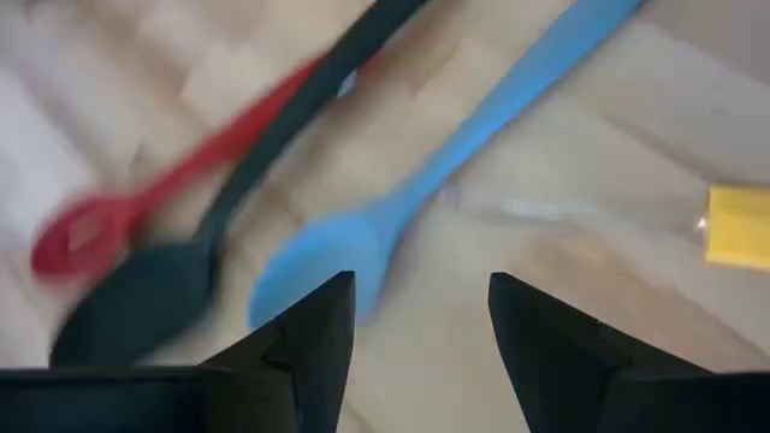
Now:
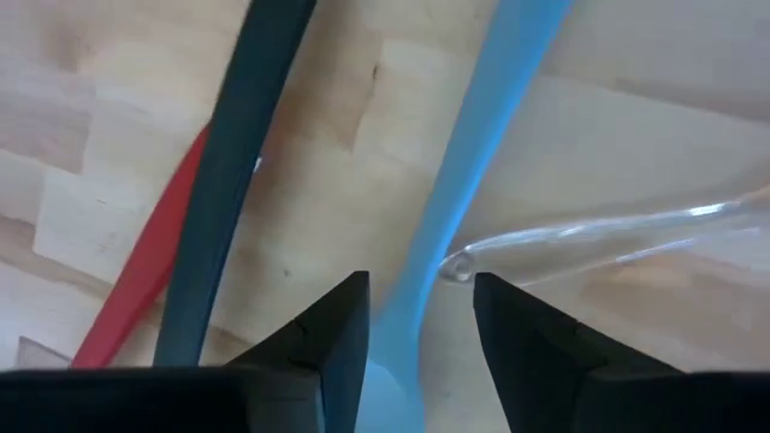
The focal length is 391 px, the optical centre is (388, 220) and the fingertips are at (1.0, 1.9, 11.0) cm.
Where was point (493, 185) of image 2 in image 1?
[494, 149]
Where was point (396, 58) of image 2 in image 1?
[465, 52]
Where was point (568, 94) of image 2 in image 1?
[572, 111]
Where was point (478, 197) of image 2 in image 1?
[479, 155]
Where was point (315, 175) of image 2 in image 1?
[385, 106]
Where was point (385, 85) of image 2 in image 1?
[451, 67]
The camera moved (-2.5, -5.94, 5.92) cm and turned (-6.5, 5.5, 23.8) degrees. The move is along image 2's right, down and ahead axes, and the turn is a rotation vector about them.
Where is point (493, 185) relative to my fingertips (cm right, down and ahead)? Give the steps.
In image 1: (494, 149)
Lens distortion: small
With the camera's turn undone = (494, 149) rotated by (6.5, -5.5, -23.8) degrees = (411, 75)
Shift in y = 75 - 185 = -110 px
Pixels from centre = 75 - 220 = -145 px
Depth = (focal length × move down - pixels from centre × move ahead) / shift = (391 × (-5.94) - (-145) × 5.92) / (-110) = (-2322.54 - (-858.4)) / (-110) = -1464.14 / (-110) = 13.3 cm
Right of the camera = (x - centre x) × depth / focal length = (493 - 388) × 13.3 / 391 = 3.6 cm
Down from the camera = (y - centre y) × depth / focal length = (185 - 220) × 13.3 / 391 = -1.2 cm
Offset = (right, down, depth) - fingertips = (3.6, -1.2, 13.3) - (1.0, 1.9, 11.0) = (2.6, -3.1, 2.3) cm
Between the fingers? no
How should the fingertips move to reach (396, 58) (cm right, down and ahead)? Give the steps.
In image 1: (465, 52)
Lens distortion: small
With the camera's turn undone = (465, 52) rotated by (6.5, -5.5, -23.8) degrees = (344, -12)
Shift in y = -12 - 58 = -70 px
Pixels from centre = -12 - 220 = -232 px
Depth = (focal length × move down - pixels from centre × move ahead) / shift = (391 × (-5.94) - (-232) × 5.92) / (-70) = (-2322.54 - (-1373.44)) / (-70) = -949.1 / (-70) = 13.6 cm
Right of the camera = (x - centre x) × depth / focal length = (396 - 388) × 13.6 / 391 = 0.3 cm
Down from the camera = (y - centre y) × depth / focal length = (58 - 220) × 13.6 / 391 = -5.6 cm
Offset = (right, down, depth) - fingertips = (0.3, -5.6, 13.6) - (1.0, 1.9, 11.0) = (-0.7, -7.5, 2.6) cm
Between the fingers? no
